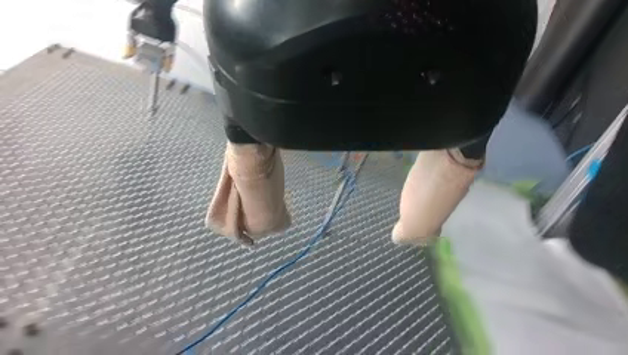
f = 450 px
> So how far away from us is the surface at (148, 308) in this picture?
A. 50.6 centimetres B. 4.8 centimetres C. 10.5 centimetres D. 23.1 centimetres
A
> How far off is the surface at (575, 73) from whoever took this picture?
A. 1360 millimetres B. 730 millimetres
A
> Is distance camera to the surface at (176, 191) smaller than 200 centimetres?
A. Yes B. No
A
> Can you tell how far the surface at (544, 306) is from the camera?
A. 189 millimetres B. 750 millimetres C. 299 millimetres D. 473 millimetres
B
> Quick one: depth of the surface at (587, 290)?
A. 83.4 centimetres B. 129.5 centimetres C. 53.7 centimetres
A
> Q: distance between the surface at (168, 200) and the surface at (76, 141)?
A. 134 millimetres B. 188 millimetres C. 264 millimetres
B
